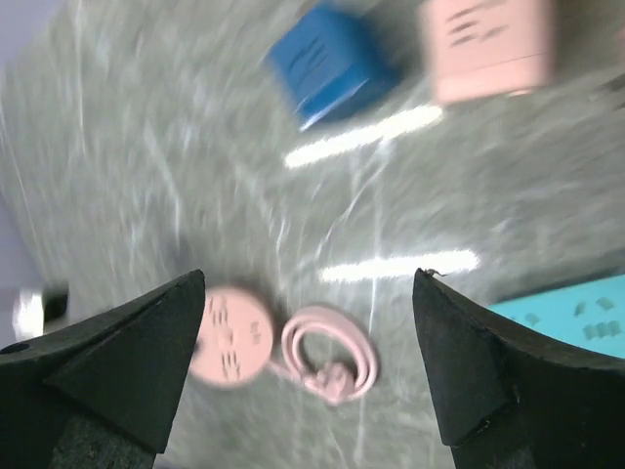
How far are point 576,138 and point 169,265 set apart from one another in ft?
1.481

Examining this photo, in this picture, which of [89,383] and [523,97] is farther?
[523,97]

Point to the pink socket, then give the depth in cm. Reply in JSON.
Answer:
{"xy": [229, 337], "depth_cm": 43.3}

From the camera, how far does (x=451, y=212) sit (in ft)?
0.946

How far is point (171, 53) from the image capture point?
380 millimetres

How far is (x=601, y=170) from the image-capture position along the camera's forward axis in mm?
233

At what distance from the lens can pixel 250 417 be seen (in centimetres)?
51.4

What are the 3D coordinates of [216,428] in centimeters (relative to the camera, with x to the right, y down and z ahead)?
(-15.5, 29.3, 57.0)

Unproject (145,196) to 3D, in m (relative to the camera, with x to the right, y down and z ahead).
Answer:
(-0.218, -0.045, 0.477)

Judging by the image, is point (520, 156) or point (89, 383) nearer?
point (89, 383)

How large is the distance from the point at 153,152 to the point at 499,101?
364 millimetres

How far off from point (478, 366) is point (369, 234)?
0.248 meters

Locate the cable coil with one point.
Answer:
(329, 354)

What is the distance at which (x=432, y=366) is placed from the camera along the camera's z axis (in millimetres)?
121

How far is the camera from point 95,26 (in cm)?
42.5

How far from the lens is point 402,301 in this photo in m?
0.335

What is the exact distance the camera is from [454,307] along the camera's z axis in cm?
10.3

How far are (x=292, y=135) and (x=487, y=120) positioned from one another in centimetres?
16.0

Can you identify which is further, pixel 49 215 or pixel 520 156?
pixel 49 215
